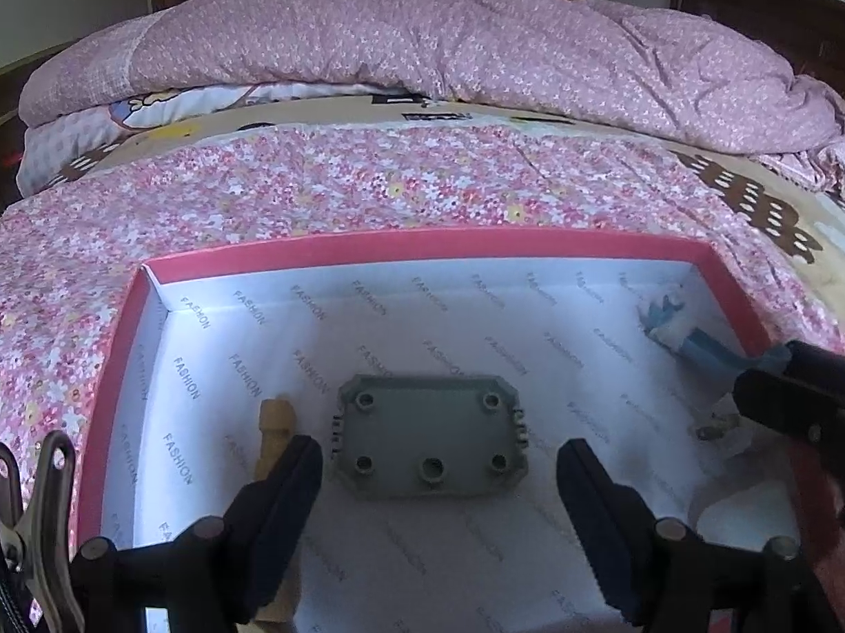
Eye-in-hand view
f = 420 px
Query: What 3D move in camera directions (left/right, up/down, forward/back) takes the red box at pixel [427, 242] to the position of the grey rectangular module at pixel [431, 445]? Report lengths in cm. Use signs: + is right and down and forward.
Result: 0.2, 7.7, -3.1
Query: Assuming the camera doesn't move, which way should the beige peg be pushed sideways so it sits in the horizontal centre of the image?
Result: right
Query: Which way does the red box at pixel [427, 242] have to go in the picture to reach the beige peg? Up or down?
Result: down
